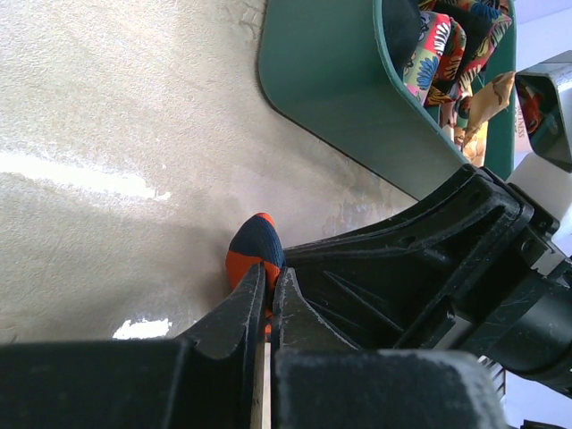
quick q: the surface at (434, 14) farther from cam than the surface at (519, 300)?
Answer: Yes
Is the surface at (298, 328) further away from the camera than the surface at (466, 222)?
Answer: No
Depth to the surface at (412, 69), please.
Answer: 8.0 inches
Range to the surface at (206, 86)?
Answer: 7.0 inches
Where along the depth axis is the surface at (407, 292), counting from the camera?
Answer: 6.6 inches
